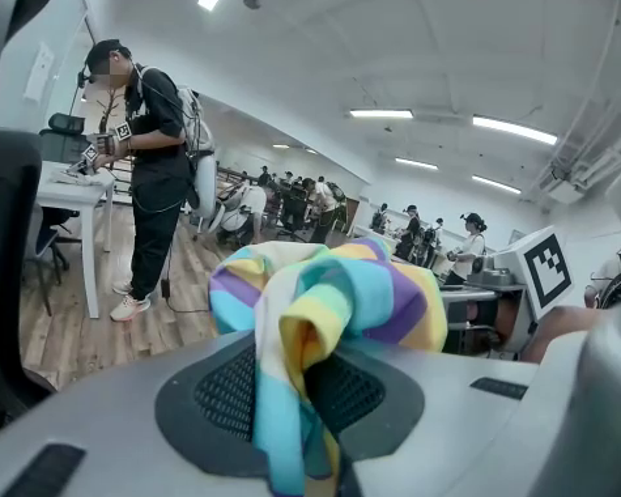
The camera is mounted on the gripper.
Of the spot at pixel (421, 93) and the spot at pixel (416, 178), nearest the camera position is the spot at pixel (421, 93).
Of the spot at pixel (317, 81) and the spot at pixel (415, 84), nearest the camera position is the spot at pixel (415, 84).
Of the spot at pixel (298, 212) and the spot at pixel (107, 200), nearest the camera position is the spot at pixel (107, 200).
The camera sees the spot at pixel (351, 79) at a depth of 319 cm.
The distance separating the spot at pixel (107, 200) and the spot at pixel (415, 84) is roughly 474 cm.
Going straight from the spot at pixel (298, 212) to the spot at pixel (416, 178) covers 391 cm.
